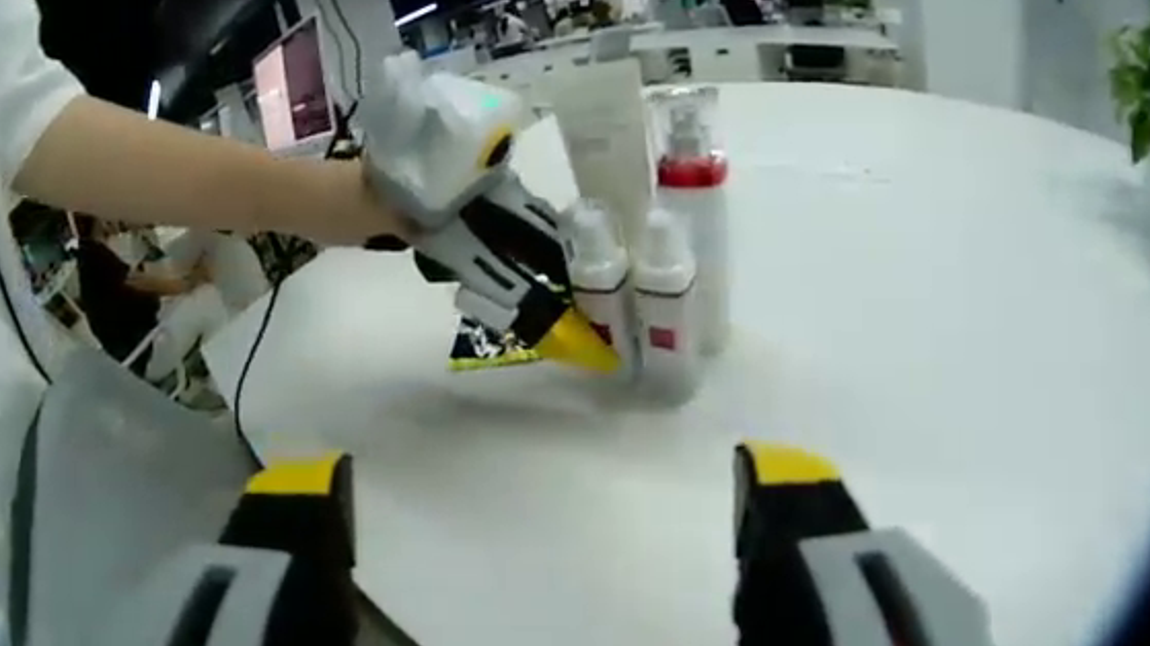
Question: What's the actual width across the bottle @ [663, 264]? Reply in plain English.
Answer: Best guess: 3.0 cm.

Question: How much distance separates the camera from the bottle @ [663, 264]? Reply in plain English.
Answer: The bottle @ [663, 264] sits about 20.2 cm away.

